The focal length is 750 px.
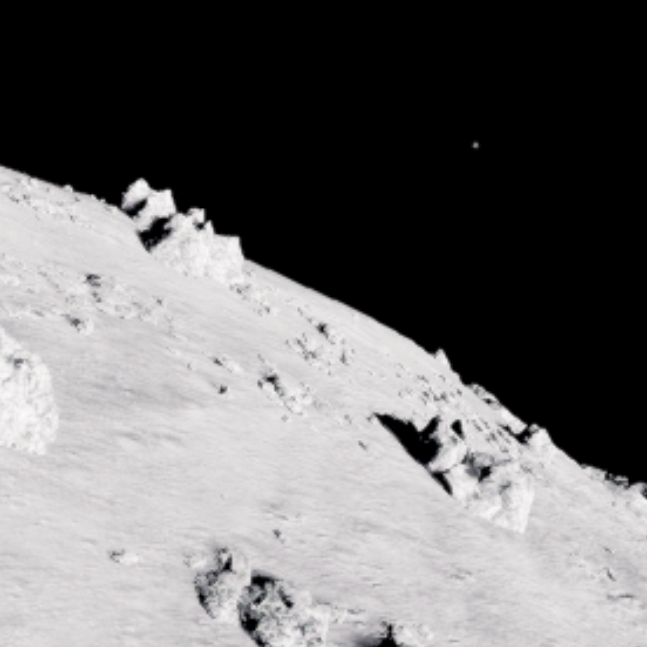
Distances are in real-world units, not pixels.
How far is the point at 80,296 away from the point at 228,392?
7898 mm

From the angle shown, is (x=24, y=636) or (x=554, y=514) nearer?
(x=24, y=636)

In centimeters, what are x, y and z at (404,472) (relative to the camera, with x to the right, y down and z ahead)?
(380, 654, 3424)

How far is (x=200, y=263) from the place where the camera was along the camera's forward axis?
45519 millimetres

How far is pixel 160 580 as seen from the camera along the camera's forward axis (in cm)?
1771

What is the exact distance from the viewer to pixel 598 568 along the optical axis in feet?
122

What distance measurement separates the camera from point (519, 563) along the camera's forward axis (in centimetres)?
3108

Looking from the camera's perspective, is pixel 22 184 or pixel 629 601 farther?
pixel 22 184

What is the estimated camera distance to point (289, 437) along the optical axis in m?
30.8

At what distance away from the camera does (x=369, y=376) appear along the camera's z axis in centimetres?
4785

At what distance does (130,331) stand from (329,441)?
954 cm

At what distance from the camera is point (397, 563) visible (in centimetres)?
2486

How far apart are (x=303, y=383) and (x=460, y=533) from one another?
1134 cm

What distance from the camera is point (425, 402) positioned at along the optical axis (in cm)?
5036

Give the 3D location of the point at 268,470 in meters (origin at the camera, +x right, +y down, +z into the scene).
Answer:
(-1.72, 4.90, 26.58)

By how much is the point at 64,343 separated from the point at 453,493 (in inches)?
708

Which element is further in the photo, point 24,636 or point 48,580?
point 48,580

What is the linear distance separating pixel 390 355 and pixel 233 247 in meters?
17.0

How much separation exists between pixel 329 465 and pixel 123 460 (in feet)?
33.2

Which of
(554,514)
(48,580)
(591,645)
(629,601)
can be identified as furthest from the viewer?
(554,514)

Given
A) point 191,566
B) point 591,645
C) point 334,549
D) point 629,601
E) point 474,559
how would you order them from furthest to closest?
point 629,601 > point 474,559 > point 591,645 > point 334,549 > point 191,566

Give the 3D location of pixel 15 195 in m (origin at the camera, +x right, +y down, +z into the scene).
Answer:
(-16.11, -6.92, 40.83)

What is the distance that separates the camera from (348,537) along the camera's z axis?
81.1 feet
